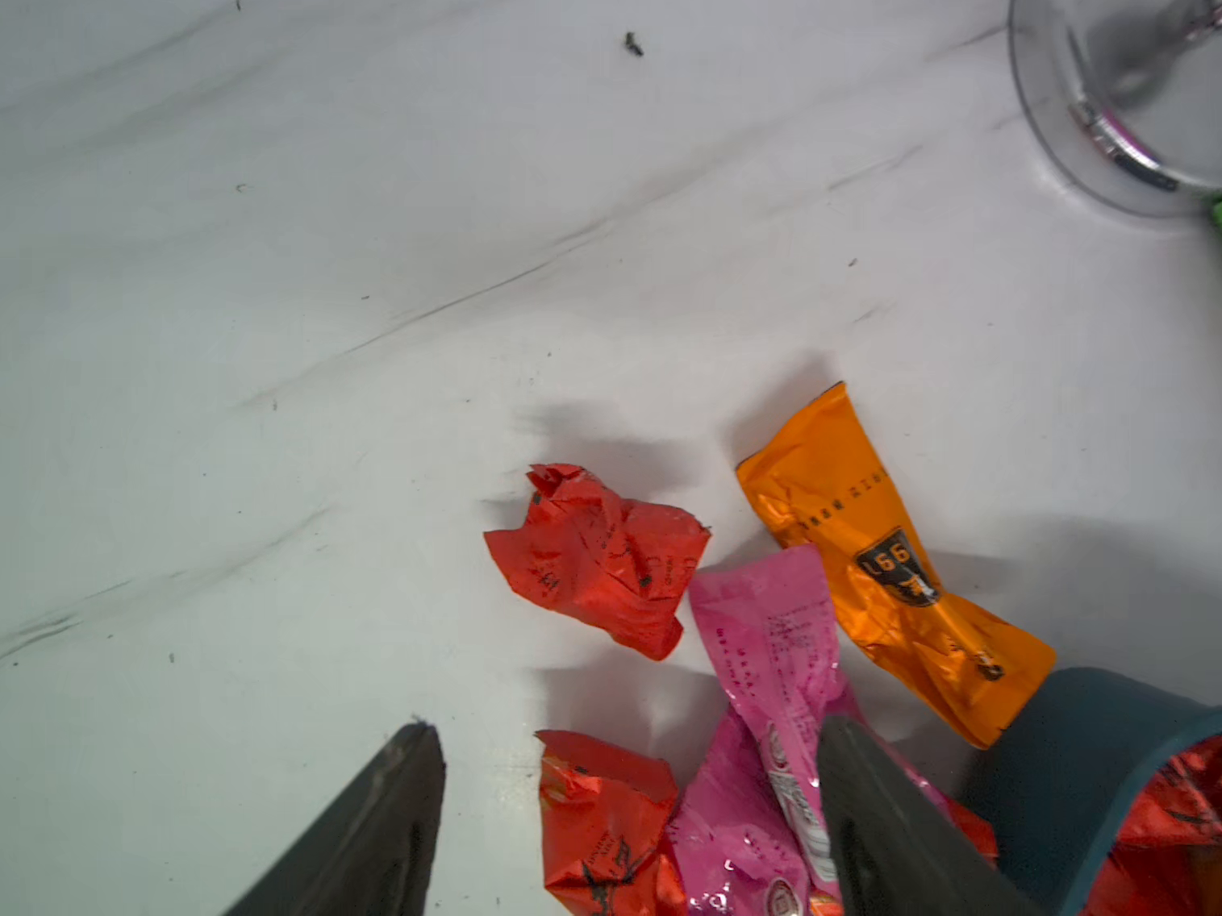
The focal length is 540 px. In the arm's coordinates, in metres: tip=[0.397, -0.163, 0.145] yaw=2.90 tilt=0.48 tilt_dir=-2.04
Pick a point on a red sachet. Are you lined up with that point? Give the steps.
Red sachet: pixel (600, 558)
Spot straight below the gripper: (570, 591)
Offset right in the image ≈ 0.010 m
Offset up in the image ≈ 0.011 m
Image right, in the arm's axes = (cos(yaw), sin(yaw)) = (cos(2.90), sin(2.90)) = (-0.971, 0.239)
Image up, in the arm's axes = (-sin(yaw), cos(yaw)) = (-0.239, -0.971)
Move = offset right · image right + offset up · image up = 0.010 · (-0.971, 0.239) + 0.011 · (-0.239, -0.971) = (-0.012, -0.008) m
New position = tip + move = (0.397, -0.163) + (-0.012, -0.008) = (0.385, -0.171) m
Length of the move = √((-0.012)² + (-0.008)²) = 0.014 m
Lined up (within 0.02 m)? 0.014 < 0.02, so yes
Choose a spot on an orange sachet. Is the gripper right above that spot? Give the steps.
Orange sachet: pixel (821, 490)
Spot straight below the gripper: (570, 591)
Offset right in the image ≈ 0.095 m
Offset up in the image ≈ 0.028 m
Image right, in the arm's axes = (cos(yaw), sin(yaw)) = (cos(2.90), sin(2.90)) = (-0.971, 0.239)
Image up, in the arm's axes = (-sin(yaw), cos(yaw)) = (-0.239, -0.971)
Move = offset right · image right + offset up · image up = 0.095 · (-0.971, 0.239) + 0.028 · (-0.239, -0.971) = (-0.099, -0.004) m
New position = tip + move = (0.397, -0.163) + (-0.099, -0.004) = (0.298, -0.167) m
Length of the move = √((-0.099)² + (-0.004)²) = 0.099 m
Lined up (within 0.02 m)? 0.099 ≥ 0.02, so no
